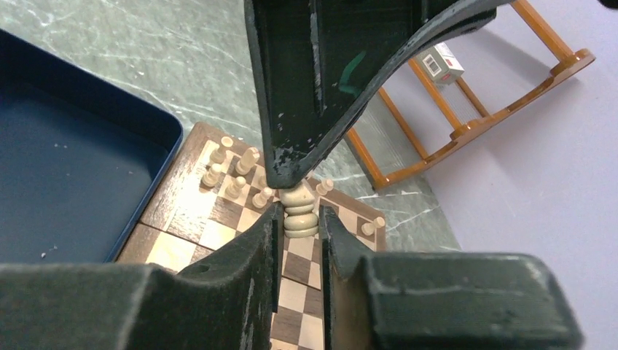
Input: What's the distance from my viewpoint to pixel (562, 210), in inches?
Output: 18.5
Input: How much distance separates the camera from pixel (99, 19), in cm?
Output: 39.8
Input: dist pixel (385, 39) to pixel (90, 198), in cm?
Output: 29.8
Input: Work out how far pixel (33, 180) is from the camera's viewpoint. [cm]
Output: 27.2
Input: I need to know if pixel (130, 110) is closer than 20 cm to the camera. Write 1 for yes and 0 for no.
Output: 0
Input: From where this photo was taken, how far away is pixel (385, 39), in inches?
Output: 4.7
